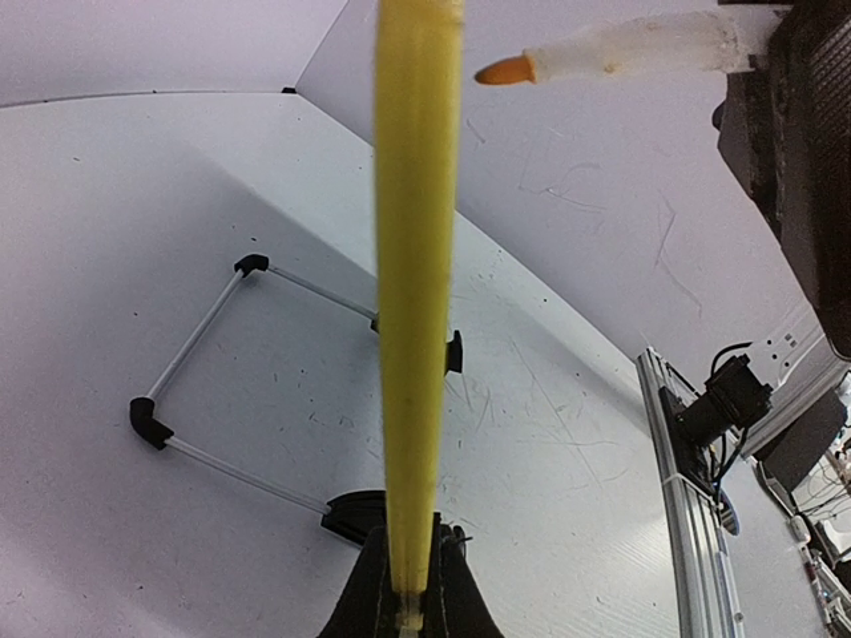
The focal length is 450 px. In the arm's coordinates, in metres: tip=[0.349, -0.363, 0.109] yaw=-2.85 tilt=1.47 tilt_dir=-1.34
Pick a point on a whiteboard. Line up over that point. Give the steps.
Whiteboard: pixel (322, 380)
Where the gripper would land: (270, 633)
Error right in the picture ≈ -0.001 m
Error up in the picture ≈ 0.153 m
Picture right, in the arm's axes = (cos(yaw), sin(yaw)) = (cos(-2.85), sin(-2.85)) = (-0.958, -0.287)
Picture up, in the arm's axes = (-sin(yaw), cos(yaw)) = (0.287, -0.958)
Move = error right · picture right + error up · picture up = -0.001 · (-0.958, -0.287) + 0.153 · (0.287, -0.958) = (0.045, -0.146) m
Target = tip + move = (0.349, -0.363) + (0.045, -0.146) = (0.394, -0.509) m
Length of the move = √(0.045² + (-0.146)²) = 0.153 m
Lined up before the move (within 0.02 m)? 0.153 ≥ 0.02, so no
